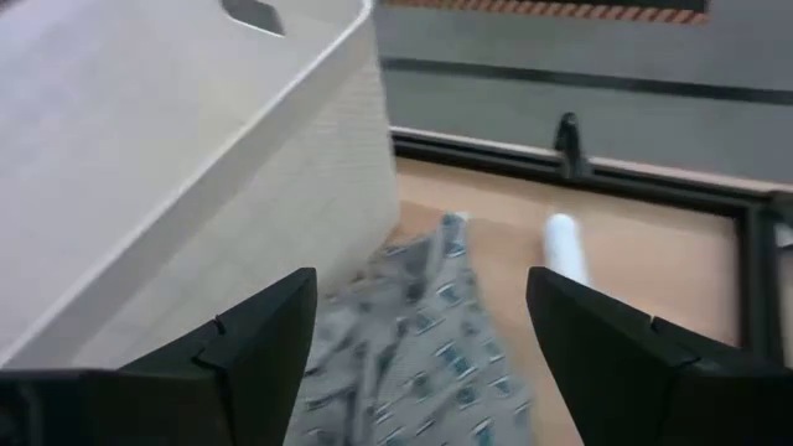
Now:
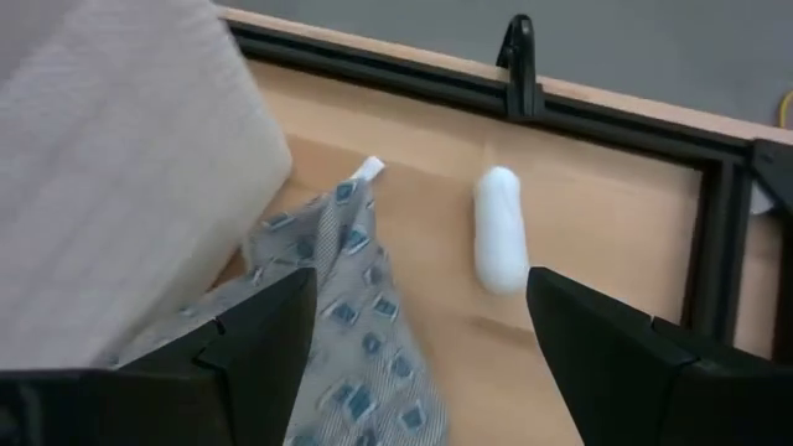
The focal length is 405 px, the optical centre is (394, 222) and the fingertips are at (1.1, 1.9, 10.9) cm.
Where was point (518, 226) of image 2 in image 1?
[579, 257]
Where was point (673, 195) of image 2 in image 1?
[711, 236]
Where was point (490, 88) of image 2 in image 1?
[548, 162]
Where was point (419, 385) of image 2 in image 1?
[507, 365]
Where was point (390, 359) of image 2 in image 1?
[484, 342]
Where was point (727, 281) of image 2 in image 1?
[769, 300]
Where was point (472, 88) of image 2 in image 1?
[535, 162]
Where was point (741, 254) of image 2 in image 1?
[776, 281]
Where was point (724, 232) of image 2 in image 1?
[758, 261]
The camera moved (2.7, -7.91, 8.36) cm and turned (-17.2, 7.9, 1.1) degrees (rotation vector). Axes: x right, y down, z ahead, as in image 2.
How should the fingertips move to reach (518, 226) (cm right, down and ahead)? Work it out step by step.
Same point in image 1: (579, 257)
Lens distortion: small
With the camera's turn undone = (579, 257) rotated by (17.2, -7.9, -1.1) degrees = (517, 132)
Parallax in y = 132 - 226 = -94 px
Pixels from centre = 132 - 222 = -90 px
Depth = (focal length × move down - pixels from centre × move ahead) / parallax = (405 × (-7.91) - (-90) × 8.36) / (-94) = (-3203.55 - (-752.4)) / (-94) = -2451.15 / (-94) = 26.1 cm
Right of the camera = (x - centre x) × depth / focal length = (518 - 394) × 26.1 / 405 = 8.0 cm
Down from the camera = (y - centre y) × depth / focal length = (226 - 222) × 26.1 / 405 = 0.3 cm
From the fingertips = (right, down, depth) - fingertips = (8.0, 0.3, 26.1) - (1.1, 1.9, 10.9) = (6.9, -1.6, 15.2) cm
Between the fingers? no
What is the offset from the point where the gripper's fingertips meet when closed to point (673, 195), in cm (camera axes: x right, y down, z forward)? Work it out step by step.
Same point in image 1: (711, 236)
Lens distortion: small
With the camera's turn undone = (711, 236) rotated by (17.2, -7.9, -1.1) degrees = (637, 111)
Parallax in y = 111 - 195 = -84 px
Pixels from centre = 111 - 222 = -111 px
Depth = (focal length × move down - pixels from centre × move ahead) / parallax = (405 × (-7.91) - (-111) × 8.36) / (-84) = (-3203.55 - (-927.96)) / (-84) = -2275.59 / (-84) = 27.1 cm
Right of the camera ≈ 19.0 cm
Down from the camera ≈ -1.8 cm
From the fingertips = (right, down, depth) - fingertips = (19.0, -1.8, 27.1) - (1.1, 1.9, 10.9) = (17.9, -3.7, 16.2) cm
Between the fingers? no
